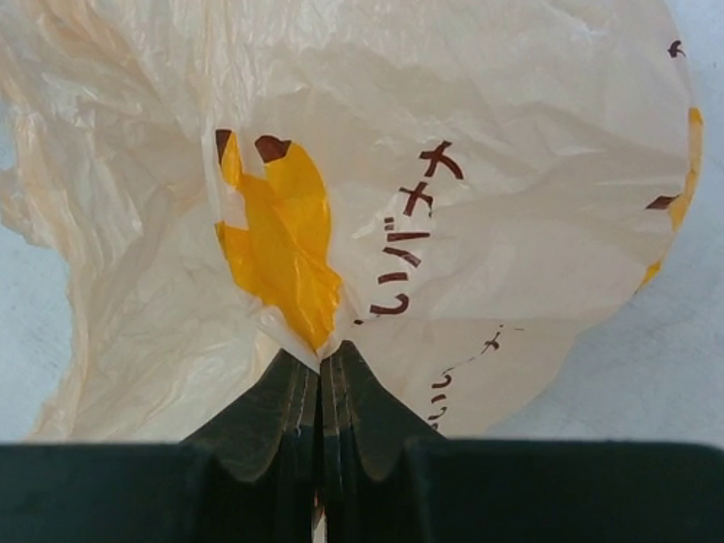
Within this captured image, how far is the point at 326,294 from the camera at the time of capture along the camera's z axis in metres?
0.123

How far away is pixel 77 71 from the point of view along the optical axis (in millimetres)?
196

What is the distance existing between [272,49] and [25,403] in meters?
0.335

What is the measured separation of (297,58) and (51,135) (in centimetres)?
12.9

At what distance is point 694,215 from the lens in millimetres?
303

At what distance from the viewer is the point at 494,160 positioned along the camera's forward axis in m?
0.141

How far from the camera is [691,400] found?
298mm

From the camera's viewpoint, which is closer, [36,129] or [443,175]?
[443,175]

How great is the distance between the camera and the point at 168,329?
10.46 inches

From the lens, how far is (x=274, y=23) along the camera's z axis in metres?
0.121

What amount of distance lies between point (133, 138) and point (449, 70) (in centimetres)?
13.7

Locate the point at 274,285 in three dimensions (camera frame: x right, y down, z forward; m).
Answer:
(-0.019, 0.003, 0.120)

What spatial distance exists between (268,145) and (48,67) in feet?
0.418

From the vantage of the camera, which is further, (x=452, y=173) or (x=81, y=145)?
(x=81, y=145)

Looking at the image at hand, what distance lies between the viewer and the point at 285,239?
12.0 centimetres

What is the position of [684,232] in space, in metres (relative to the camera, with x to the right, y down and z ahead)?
(0.165, -0.020, 0.304)

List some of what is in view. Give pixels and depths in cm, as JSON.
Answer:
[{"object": "peach bag", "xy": [440, 55], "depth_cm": 13.1}]

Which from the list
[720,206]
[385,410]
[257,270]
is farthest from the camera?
[720,206]
